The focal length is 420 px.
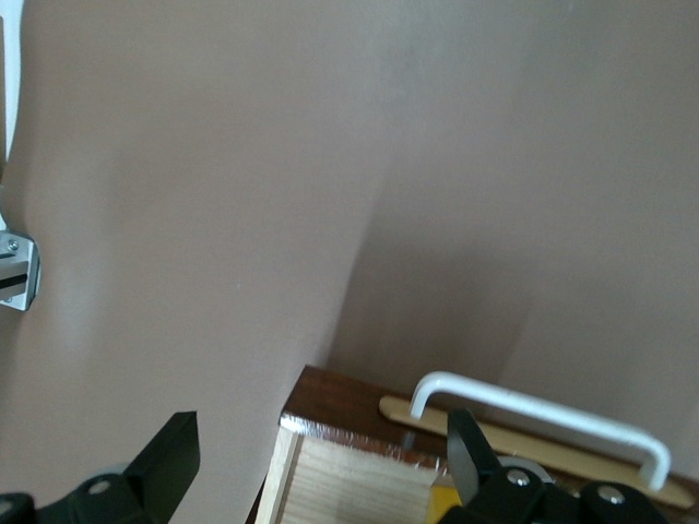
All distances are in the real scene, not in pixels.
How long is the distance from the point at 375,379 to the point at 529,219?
0.21 m

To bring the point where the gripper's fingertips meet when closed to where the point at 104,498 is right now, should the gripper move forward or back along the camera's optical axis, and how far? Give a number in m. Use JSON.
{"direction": "back", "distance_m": 0.065}

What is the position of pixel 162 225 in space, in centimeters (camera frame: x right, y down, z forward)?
(-18.9, -3.8, 42.0)

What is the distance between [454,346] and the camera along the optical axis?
0.41m

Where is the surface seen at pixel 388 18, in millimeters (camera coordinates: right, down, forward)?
(31, -212, 362)

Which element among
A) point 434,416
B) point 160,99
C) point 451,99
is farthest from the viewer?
point 160,99

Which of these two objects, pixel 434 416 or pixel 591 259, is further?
pixel 591 259

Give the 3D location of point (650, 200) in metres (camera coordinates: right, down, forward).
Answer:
(0.263, -0.056, 0.370)

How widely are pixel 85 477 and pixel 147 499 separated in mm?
495

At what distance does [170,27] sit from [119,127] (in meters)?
0.10

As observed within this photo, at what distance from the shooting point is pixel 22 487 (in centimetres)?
50.2

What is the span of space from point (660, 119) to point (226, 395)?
1.592 feet

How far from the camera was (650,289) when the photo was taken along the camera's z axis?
38.5cm

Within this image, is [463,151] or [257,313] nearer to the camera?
[463,151]

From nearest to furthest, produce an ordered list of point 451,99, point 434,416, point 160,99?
point 434,416 → point 451,99 → point 160,99

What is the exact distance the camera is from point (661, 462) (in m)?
0.27

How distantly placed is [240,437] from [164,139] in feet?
1.05

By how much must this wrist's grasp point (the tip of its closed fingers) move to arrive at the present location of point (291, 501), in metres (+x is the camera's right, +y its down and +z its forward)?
(-0.037, 0.126, 0.164)

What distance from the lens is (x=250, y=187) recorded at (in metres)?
0.40

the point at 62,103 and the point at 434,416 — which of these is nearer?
the point at 434,416

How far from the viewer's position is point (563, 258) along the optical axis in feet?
1.27

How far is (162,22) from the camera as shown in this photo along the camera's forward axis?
38.2 centimetres

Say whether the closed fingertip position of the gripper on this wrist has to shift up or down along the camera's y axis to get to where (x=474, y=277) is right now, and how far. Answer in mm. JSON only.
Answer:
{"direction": "up", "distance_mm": 46}

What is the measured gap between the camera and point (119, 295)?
44.0 cm

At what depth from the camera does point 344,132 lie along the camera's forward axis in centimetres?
38.5

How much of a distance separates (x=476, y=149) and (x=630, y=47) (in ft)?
0.48

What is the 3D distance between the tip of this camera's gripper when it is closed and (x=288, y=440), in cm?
11.6
